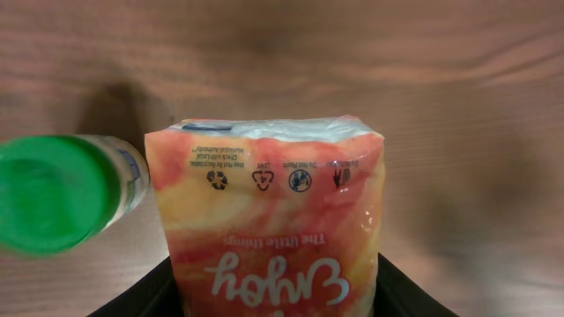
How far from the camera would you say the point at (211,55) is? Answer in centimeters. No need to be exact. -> 24 centimeters
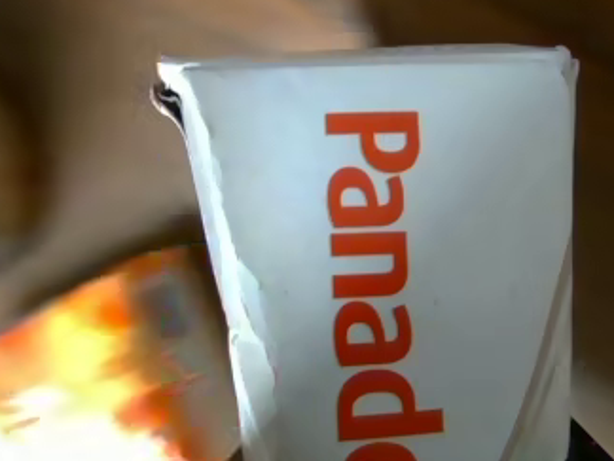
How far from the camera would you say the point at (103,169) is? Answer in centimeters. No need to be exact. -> 14 centimeters
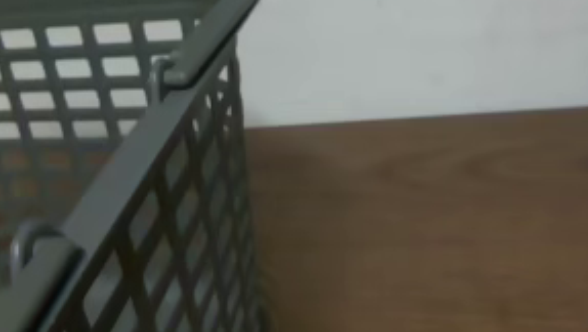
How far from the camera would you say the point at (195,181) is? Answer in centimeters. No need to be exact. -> 30 centimeters
